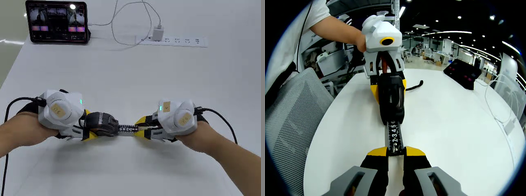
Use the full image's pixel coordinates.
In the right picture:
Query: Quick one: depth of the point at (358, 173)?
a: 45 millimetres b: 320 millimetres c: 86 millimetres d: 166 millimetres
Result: a
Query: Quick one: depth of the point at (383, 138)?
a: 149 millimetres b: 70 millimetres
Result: a
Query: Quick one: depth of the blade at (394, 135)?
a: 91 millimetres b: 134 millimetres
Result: b
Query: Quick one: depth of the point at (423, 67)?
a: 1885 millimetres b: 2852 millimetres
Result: b
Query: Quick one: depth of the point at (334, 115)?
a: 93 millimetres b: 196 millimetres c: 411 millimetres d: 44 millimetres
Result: b
